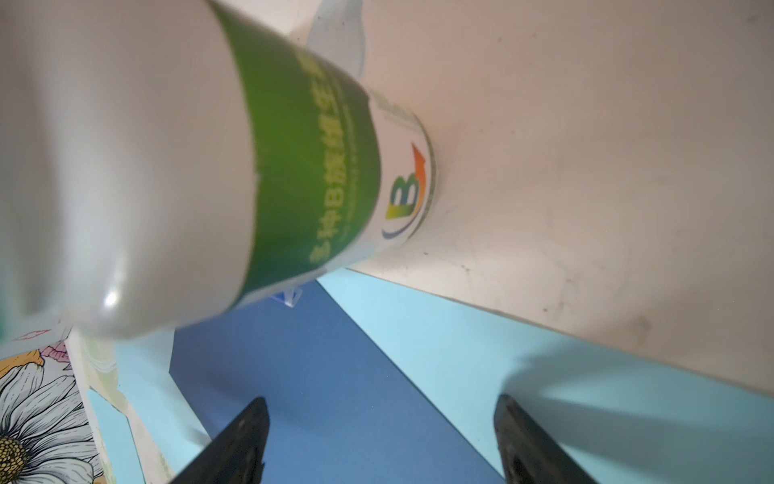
Relative to my fingers, the light sky-blue sheet seen at (x=461, y=347) is on my right.
